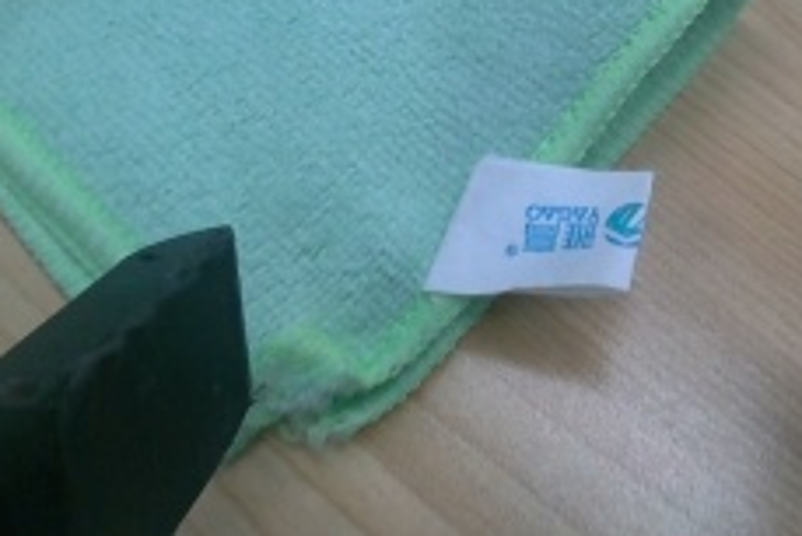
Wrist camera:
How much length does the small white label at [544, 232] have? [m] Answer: 0.030 m
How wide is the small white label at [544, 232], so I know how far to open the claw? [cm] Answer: 2.0 cm
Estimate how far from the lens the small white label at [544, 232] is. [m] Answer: 0.116 m
